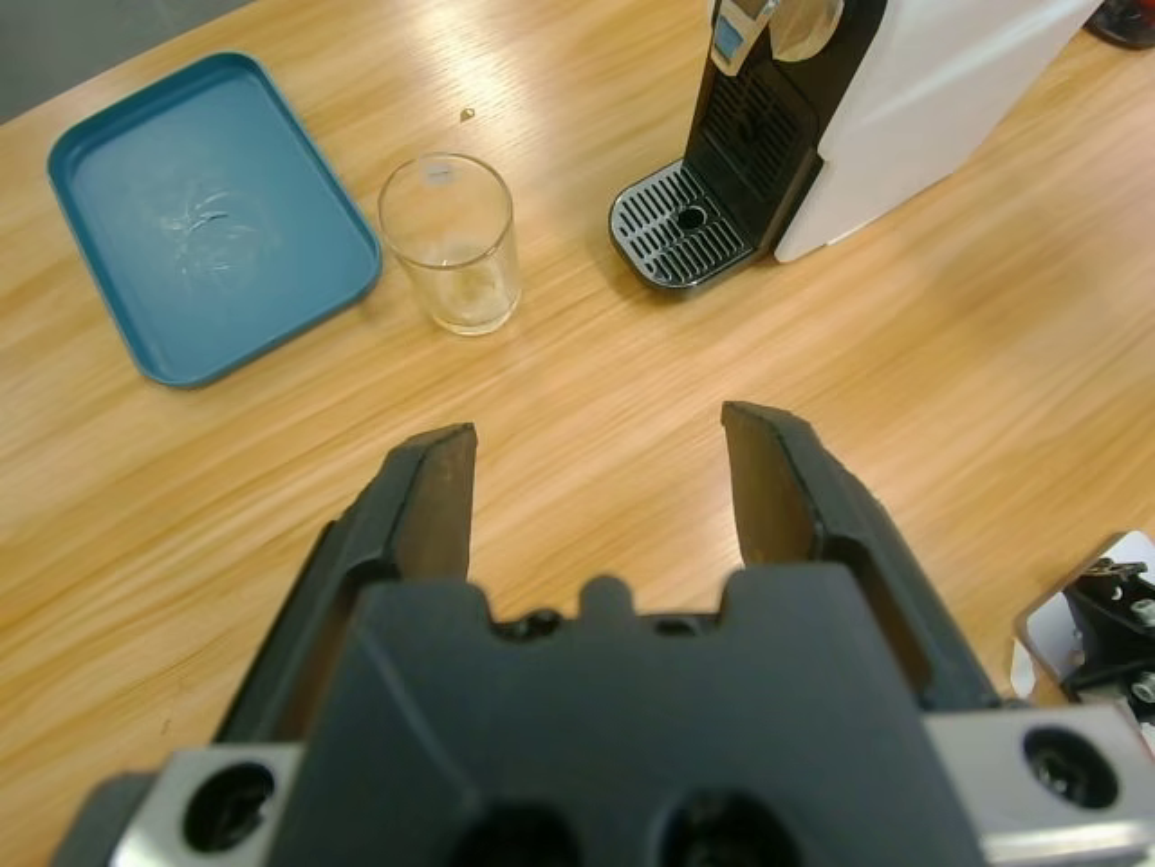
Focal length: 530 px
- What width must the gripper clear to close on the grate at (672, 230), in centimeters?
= 7.1
